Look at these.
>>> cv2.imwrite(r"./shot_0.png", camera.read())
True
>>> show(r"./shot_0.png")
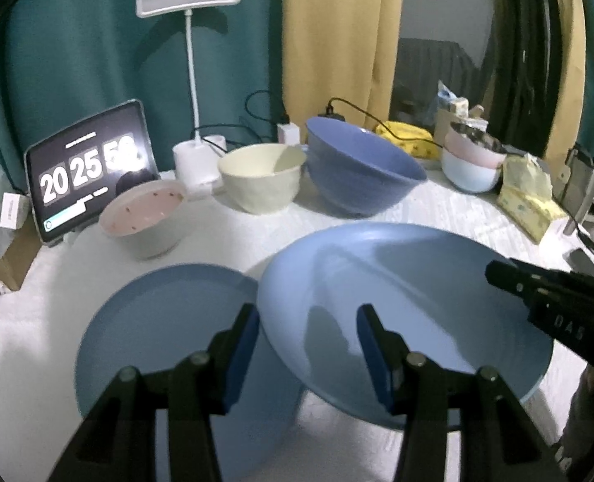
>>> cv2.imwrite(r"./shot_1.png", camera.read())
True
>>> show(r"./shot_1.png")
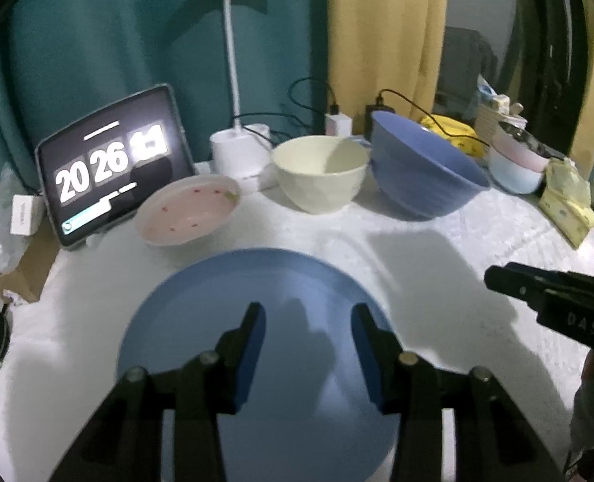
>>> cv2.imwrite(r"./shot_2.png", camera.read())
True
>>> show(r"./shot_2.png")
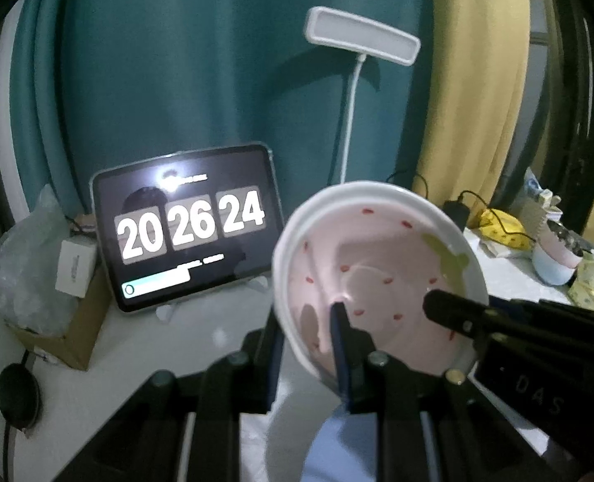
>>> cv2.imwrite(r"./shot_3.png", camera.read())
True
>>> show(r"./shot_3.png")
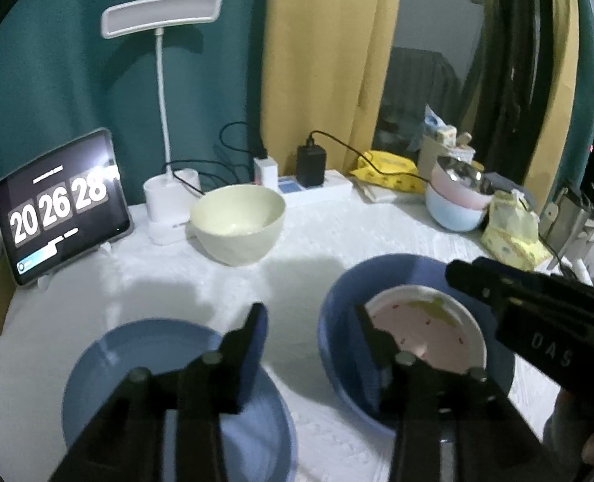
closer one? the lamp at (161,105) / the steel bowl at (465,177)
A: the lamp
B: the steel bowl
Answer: A
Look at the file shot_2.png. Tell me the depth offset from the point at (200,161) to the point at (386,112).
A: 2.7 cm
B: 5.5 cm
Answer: B
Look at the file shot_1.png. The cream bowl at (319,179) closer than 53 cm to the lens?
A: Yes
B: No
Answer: A
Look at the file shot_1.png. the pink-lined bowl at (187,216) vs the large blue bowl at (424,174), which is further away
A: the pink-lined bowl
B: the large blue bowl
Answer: A
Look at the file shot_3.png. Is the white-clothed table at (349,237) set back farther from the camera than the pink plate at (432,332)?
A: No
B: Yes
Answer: B
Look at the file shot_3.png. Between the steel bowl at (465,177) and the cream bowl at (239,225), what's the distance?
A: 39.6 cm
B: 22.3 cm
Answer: A
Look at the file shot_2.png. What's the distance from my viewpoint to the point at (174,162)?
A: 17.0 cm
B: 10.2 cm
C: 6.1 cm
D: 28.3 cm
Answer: D
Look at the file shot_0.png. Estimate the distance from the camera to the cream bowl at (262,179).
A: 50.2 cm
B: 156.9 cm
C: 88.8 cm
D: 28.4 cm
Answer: D
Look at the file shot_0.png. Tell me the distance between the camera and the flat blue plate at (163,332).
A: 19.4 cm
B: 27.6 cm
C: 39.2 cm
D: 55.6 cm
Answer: A
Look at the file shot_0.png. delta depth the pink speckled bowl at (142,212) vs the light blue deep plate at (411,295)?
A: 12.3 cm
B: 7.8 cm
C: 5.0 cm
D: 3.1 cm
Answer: A
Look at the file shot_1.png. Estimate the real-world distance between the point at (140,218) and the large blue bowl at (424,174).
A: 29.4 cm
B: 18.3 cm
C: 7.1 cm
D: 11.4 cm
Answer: A
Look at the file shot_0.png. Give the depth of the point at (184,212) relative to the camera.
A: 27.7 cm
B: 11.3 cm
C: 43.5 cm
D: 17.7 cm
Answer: A
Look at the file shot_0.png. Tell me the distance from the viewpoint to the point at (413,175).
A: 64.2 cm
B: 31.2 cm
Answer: B
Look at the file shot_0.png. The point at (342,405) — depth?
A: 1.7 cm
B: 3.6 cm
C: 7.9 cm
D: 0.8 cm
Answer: C
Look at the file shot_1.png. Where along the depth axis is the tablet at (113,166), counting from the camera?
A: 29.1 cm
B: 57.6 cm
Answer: A
